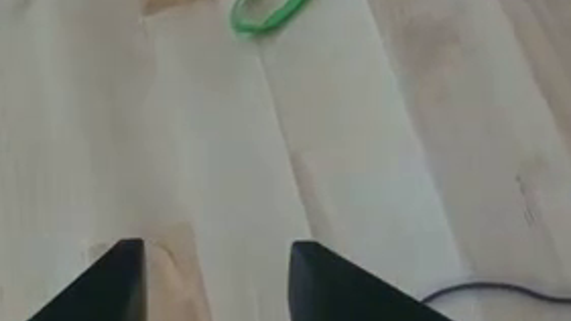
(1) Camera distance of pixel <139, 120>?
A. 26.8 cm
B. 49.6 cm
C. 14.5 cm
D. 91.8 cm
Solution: A.
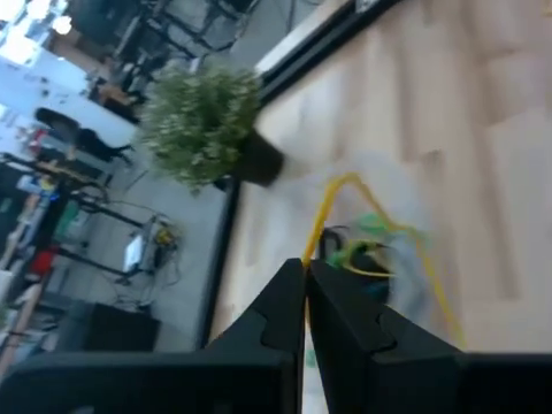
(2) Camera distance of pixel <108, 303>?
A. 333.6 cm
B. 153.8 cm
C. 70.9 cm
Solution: A.
